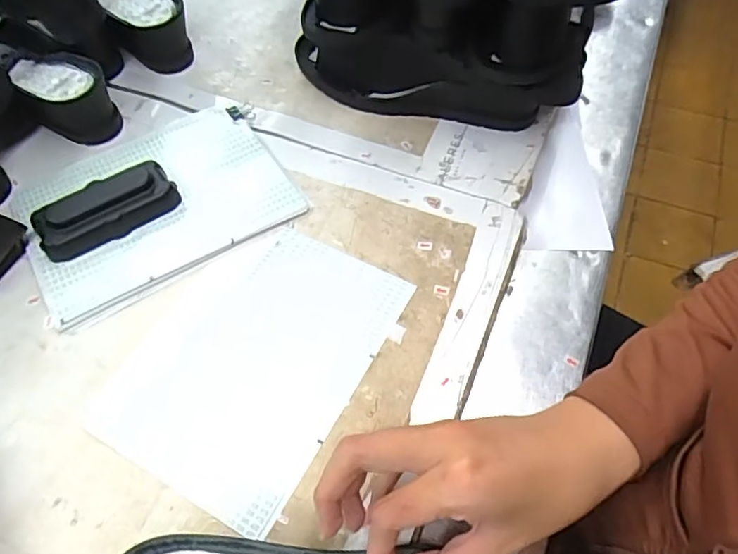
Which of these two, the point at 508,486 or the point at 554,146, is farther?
the point at 554,146

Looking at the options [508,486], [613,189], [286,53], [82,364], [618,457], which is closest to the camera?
[508,486]

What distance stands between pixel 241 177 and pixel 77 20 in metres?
0.209

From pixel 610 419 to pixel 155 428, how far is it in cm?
28.2

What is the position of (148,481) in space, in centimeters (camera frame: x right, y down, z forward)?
(-13.9, 12.9, 34.7)

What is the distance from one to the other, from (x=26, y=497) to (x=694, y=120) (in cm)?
181.6

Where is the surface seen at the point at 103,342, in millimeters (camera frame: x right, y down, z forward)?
(-193, 48, 399)

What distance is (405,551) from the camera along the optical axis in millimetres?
305

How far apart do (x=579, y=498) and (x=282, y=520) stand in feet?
0.567

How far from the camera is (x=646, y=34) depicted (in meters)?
0.610

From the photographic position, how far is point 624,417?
300 millimetres

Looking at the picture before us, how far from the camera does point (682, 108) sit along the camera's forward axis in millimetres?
1621

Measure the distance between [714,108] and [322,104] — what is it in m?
1.572

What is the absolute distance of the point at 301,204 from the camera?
1.511 feet

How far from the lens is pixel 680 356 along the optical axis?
1.031 ft

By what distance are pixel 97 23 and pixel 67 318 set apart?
27.9 centimetres

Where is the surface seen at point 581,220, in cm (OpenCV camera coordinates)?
(18.4, -4.8, 47.5)

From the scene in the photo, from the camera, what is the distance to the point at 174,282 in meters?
0.423

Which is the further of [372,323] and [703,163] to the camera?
[703,163]

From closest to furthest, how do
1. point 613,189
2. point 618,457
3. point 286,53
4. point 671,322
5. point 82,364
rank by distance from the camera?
point 618,457 < point 671,322 < point 82,364 < point 613,189 < point 286,53

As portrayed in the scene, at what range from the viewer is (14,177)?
49.2cm

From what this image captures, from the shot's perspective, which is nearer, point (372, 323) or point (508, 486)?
point (508, 486)

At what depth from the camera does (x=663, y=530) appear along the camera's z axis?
287 mm
